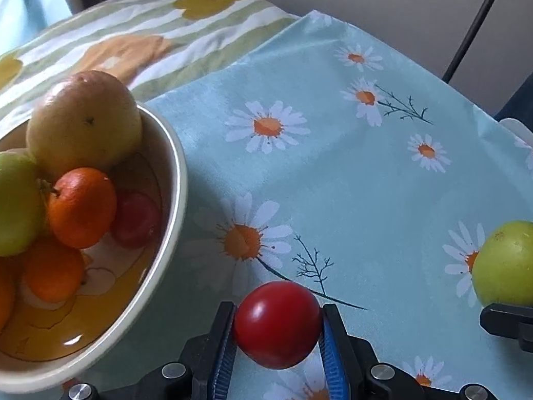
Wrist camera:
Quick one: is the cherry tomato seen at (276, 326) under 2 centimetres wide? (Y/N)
N.
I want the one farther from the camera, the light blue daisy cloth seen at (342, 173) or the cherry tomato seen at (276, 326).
light blue daisy cloth
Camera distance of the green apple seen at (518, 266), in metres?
0.109
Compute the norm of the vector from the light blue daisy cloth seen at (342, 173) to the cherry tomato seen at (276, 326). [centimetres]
13.3
